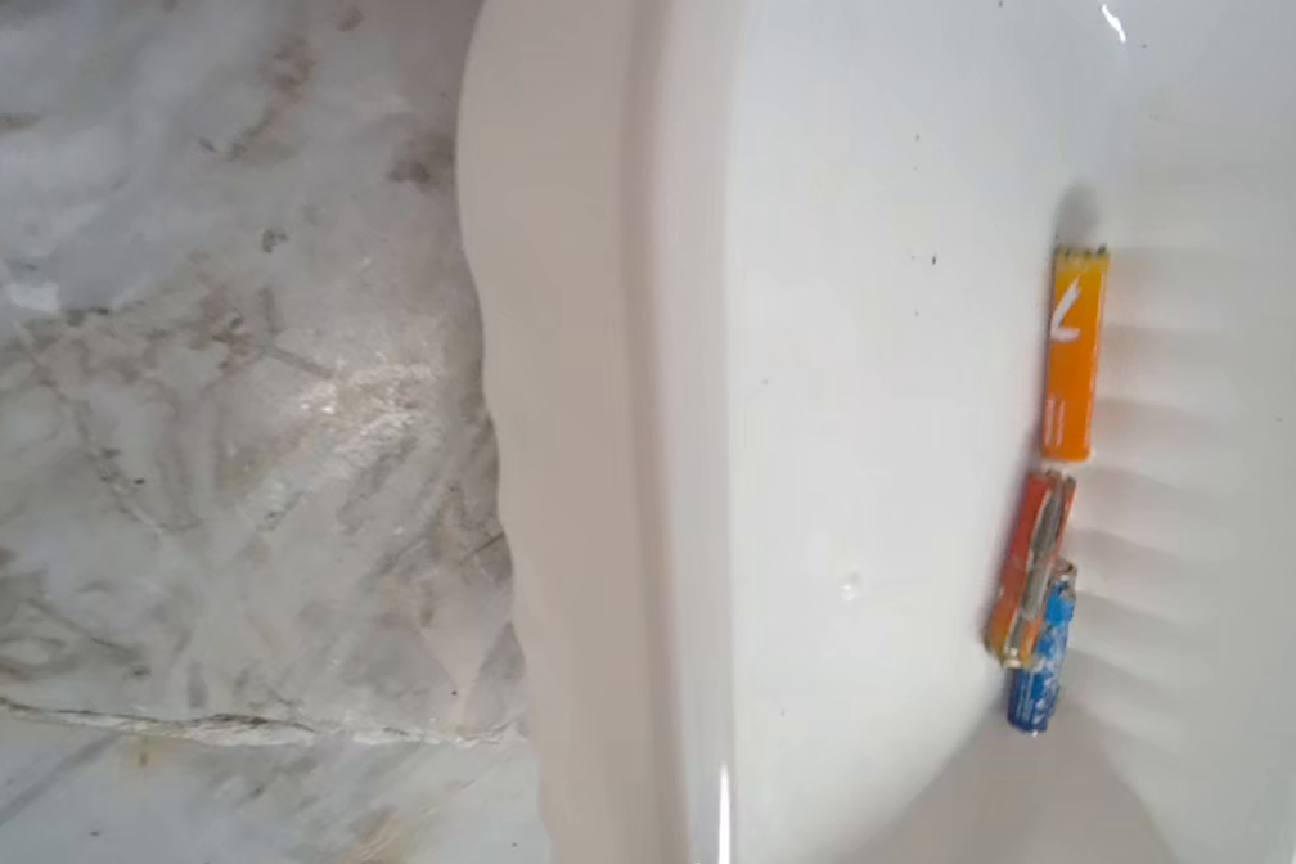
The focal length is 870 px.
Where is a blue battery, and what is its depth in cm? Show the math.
Location: (1030, 683)
Edge pixels: (1026, 730), (1056, 568)
Span in the image = sqrt((1056 - 1026)^2 + (730 - 568)^2) = 165 px
Real span: about 4.3 cm
Distance from the camera = focal length * real span / span in the image = 870 * 4.3 / 165 = 22.7 cm
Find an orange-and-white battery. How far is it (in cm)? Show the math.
Location: (1081, 265)
Edge pixels: (1065, 462), (1083, 248)
Span in the image = sqrt((1083 - 1065)^2 + (462 - 248)^2) = 215 px
Real span: about 4.9 cm
Distance from the camera = focal length * real span / span in the image = 870 * 4.9 / 215 = 19.8 cm
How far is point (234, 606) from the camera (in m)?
0.189
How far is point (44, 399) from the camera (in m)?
0.149
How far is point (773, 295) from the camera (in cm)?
14.4
